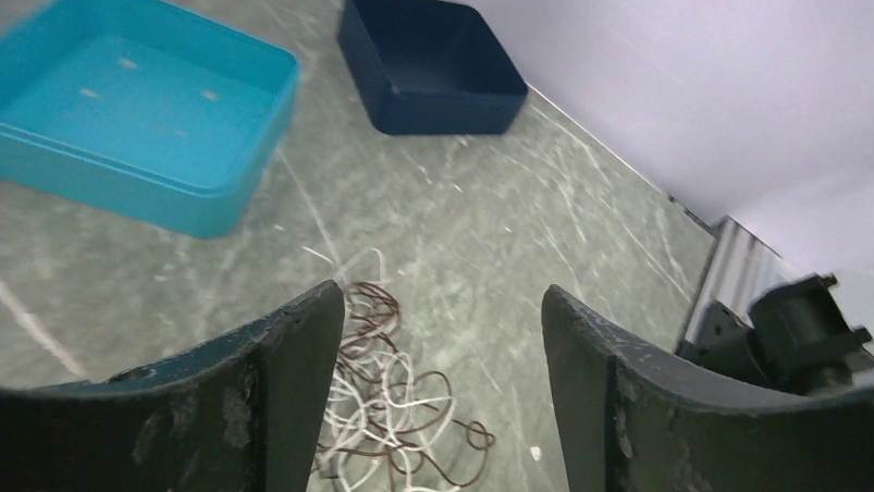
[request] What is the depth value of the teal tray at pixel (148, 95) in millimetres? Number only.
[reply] 410
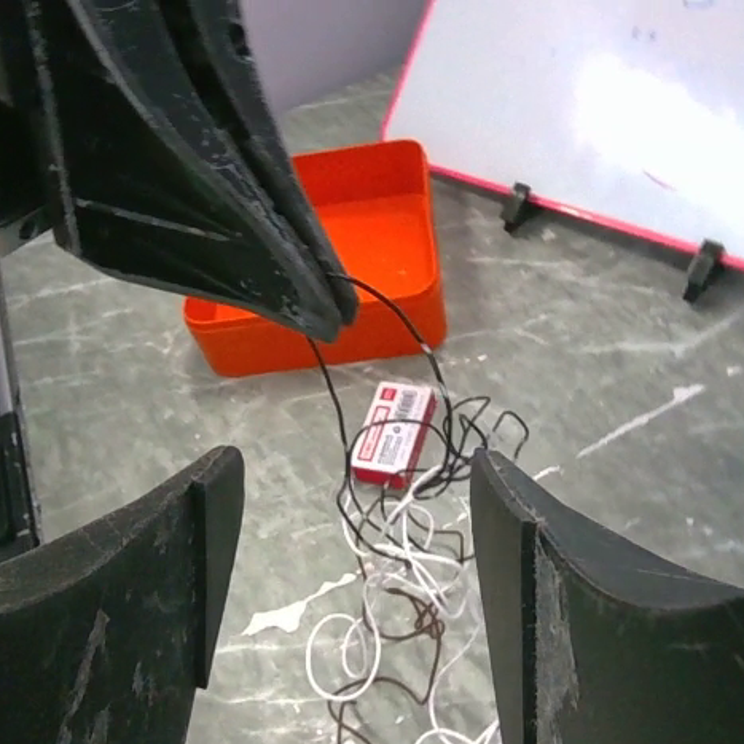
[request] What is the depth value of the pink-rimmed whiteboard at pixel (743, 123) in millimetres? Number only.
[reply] 464
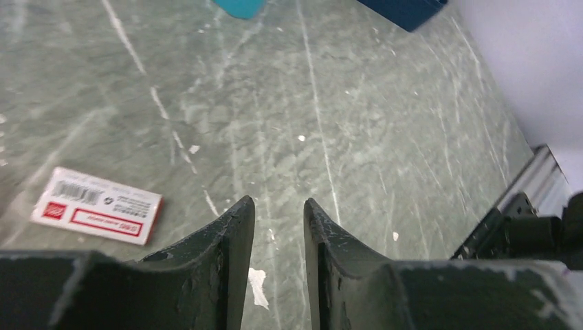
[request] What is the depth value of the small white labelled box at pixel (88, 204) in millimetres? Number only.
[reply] 198
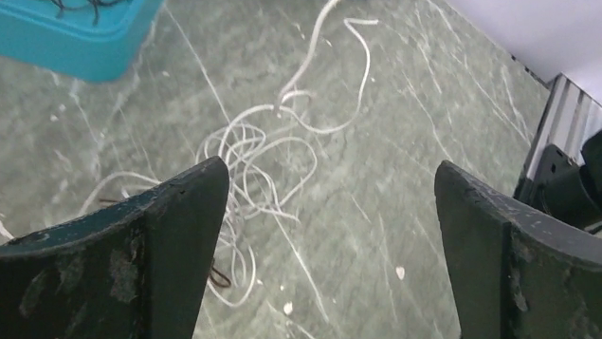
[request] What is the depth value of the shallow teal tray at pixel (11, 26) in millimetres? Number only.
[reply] 290
